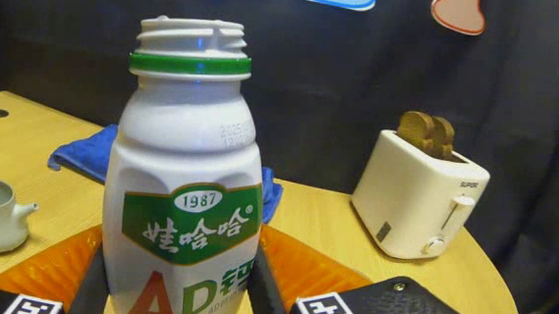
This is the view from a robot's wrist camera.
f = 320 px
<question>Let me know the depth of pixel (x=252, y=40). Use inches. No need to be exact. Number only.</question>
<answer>19</answer>
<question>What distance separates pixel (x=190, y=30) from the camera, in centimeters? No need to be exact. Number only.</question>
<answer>7</answer>
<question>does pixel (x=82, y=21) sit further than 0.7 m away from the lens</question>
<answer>No.</answer>
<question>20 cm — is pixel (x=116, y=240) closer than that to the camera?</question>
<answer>Yes.</answer>
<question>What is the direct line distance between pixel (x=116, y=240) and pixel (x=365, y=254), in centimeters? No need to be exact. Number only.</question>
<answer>41</answer>
